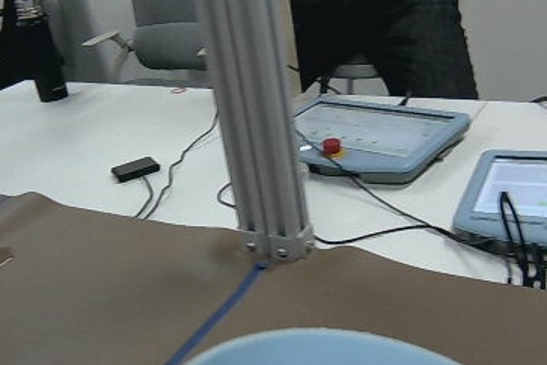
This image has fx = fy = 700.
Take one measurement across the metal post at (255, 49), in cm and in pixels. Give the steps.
Physical span ≈ 6.3 cm
Edges: (208, 59), (283, 44)
Span in pixels = sqrt((283 - 208)^2 + (59 - 44)^2) = 76 px
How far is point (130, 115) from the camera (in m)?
1.433
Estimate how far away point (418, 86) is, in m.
1.539
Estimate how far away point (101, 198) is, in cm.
108.4
